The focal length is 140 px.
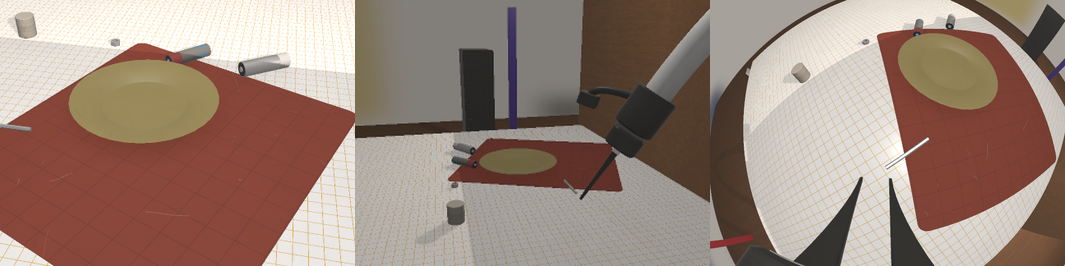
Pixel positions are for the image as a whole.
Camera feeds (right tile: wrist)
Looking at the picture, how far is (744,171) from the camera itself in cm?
113.0

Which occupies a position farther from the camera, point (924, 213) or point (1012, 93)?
point (1012, 93)

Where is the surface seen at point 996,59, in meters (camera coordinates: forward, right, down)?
(0.208, 0.241, -0.163)

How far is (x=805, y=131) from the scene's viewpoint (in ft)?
0.624

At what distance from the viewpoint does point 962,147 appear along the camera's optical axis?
16.3 centimetres

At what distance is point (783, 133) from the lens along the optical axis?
0.194m

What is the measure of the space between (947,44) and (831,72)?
229 millimetres

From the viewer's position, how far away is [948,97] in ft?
0.567

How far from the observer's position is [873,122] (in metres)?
0.184

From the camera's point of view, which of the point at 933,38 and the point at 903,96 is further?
the point at 933,38

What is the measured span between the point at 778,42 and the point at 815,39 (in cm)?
23.3

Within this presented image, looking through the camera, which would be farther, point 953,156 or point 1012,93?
point 1012,93

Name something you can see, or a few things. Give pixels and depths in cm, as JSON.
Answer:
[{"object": "nut", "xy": [865, 42], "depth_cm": 23.2}, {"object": "plate", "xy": [948, 70], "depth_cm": 19.6}, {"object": "cylinder", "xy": [800, 72], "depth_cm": 20.0}, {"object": "battery", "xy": [918, 27], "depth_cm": 22.0}]

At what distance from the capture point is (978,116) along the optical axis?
0.174m

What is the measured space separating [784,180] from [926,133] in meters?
0.228

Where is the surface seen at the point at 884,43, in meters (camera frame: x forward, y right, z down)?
(0.234, -0.005, -0.177)

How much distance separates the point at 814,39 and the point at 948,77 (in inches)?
13.42

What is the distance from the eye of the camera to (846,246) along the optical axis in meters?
0.135
